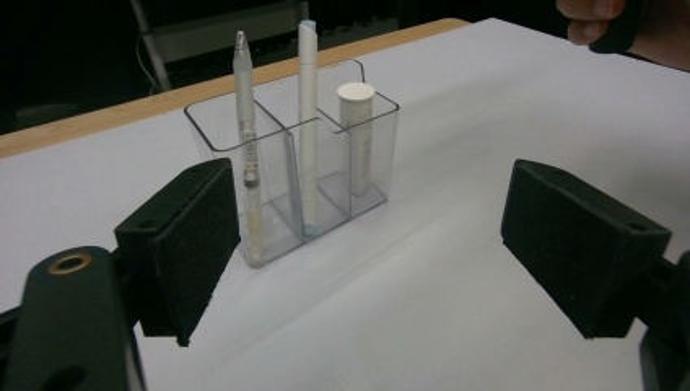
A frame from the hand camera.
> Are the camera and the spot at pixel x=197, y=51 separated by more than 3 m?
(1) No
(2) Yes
1
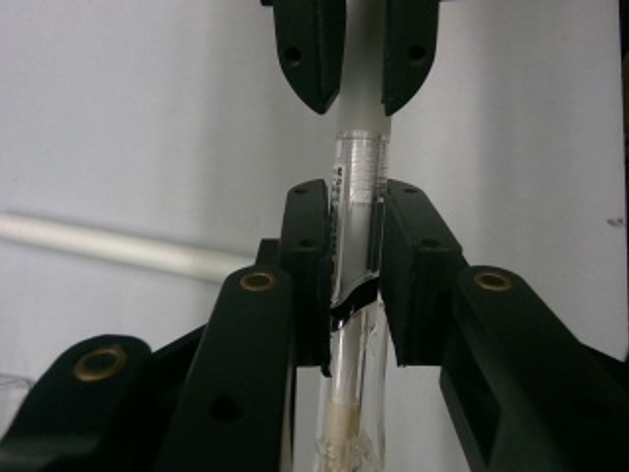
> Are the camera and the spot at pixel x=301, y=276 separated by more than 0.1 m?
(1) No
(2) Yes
1
